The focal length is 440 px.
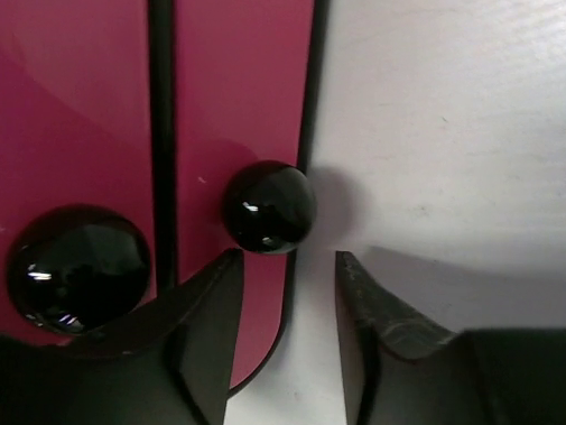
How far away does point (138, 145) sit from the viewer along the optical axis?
0.108 m

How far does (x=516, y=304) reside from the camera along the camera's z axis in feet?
0.411

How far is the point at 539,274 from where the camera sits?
0.118 meters

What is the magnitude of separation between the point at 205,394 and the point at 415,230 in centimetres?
8.3

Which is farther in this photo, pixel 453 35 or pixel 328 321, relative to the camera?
pixel 328 321

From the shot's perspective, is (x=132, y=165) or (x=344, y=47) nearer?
(x=132, y=165)

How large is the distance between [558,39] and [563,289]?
0.065 m

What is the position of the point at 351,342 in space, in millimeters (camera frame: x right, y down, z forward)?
(14, 27, 90)

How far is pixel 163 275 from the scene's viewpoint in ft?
0.430

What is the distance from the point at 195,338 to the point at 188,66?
0.066 metres

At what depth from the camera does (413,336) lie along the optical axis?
0.246 feet

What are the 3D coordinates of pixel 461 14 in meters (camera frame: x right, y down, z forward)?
(0.048, -0.054, 0.116)

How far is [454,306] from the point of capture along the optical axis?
0.460ft

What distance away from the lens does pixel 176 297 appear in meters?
0.101

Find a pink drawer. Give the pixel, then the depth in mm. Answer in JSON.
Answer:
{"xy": [239, 72], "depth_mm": 122}

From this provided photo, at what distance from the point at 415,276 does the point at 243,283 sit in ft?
0.192

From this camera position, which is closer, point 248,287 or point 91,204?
point 91,204

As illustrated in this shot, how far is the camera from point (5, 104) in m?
0.086
